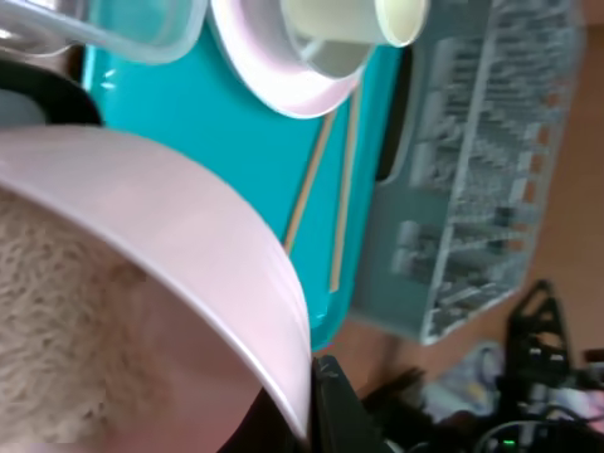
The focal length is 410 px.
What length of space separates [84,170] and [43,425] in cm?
9.5

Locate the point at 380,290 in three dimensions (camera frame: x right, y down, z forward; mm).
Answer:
(90, 72, 464)

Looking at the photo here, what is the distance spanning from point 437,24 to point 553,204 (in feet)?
2.47

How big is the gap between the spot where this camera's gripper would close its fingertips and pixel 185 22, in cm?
12.5

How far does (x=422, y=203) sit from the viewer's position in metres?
0.44

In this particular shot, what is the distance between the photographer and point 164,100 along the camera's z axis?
9.97 inches

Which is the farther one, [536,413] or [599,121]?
[599,121]

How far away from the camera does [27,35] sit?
191 millimetres

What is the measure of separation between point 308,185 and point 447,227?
15.7 centimetres

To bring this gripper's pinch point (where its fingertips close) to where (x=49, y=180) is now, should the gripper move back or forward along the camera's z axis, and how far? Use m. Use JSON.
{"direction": "back", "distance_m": 0.032}

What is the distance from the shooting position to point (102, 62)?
0.22m

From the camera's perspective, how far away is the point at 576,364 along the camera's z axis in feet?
1.55

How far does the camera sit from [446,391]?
0.84 m

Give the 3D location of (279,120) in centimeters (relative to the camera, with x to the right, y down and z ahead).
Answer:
(-1.8, -8.6, 33.2)

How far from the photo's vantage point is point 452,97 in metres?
0.42

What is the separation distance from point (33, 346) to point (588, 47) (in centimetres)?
119.9

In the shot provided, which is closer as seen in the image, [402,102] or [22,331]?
[22,331]

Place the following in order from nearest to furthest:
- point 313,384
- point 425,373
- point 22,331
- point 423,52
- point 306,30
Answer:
point 313,384
point 22,331
point 306,30
point 423,52
point 425,373

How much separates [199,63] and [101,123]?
0.10 m

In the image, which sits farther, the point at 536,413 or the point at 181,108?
the point at 536,413

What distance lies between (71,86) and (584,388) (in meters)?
0.57

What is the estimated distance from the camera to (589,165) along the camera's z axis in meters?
0.94

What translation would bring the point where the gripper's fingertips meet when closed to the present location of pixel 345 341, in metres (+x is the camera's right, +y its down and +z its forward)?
(0.053, 0.107, 0.406)

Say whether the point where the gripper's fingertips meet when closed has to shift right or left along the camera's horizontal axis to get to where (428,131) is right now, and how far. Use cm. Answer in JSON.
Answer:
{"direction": "right", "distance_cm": 13.3}

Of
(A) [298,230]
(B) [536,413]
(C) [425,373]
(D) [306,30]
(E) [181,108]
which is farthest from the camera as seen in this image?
(C) [425,373]

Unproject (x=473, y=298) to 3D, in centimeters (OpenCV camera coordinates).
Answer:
(27.8, 11.7, 65.5)

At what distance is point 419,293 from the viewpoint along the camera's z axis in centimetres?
43.8
